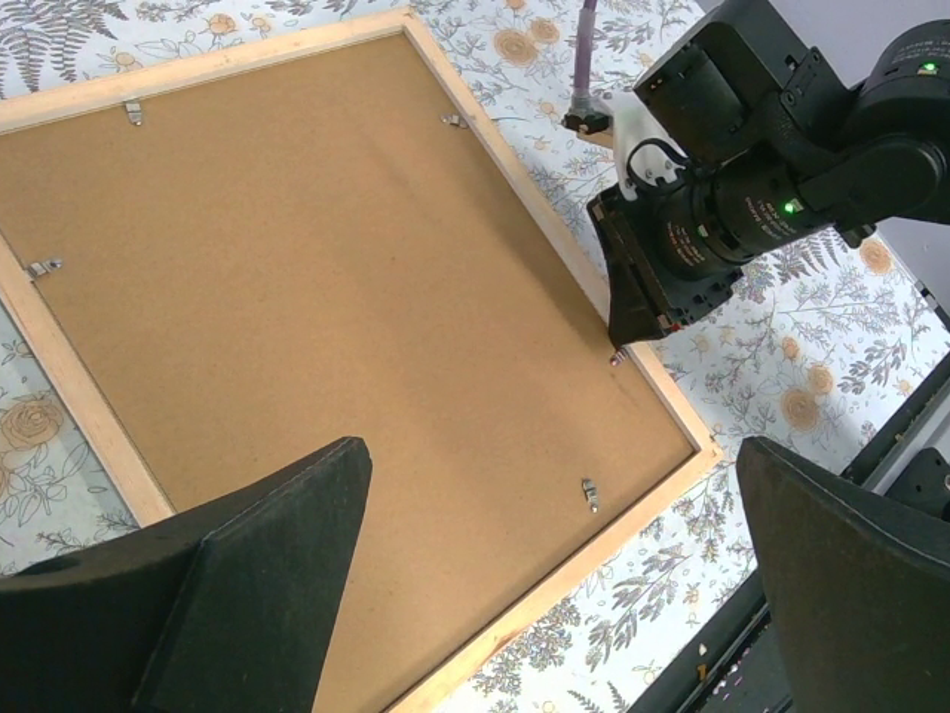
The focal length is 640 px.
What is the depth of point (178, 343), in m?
0.383
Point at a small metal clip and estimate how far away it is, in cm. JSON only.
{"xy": [49, 266], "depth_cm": 37.0}
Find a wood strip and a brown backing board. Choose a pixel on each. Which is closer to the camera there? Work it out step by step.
Wood strip: pixel (88, 407), depth ~ 35.5 cm
Brown backing board: pixel (310, 290), depth ~ 42.3 cm
Depths: 35.5 < 42.3
Closer: wood strip
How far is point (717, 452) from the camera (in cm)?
49.8
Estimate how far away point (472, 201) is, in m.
0.490
